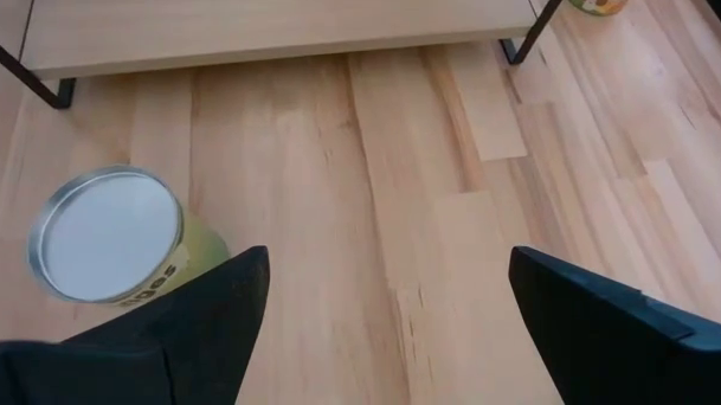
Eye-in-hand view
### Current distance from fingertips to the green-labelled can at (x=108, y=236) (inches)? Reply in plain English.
About 5.7 inches.

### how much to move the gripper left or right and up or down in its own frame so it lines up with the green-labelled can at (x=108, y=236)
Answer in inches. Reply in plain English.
It's 5.0 inches to the left and 1.0 inches down in the gripper's frame.

